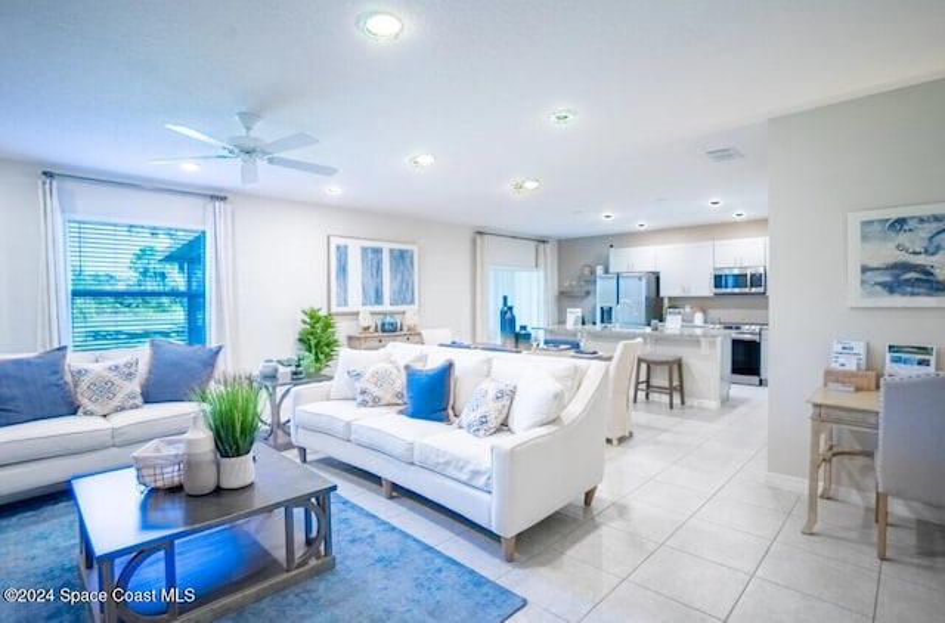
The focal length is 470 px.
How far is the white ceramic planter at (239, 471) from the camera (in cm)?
226.6
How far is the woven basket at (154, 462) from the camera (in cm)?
224.4
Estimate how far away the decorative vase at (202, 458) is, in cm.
218.2
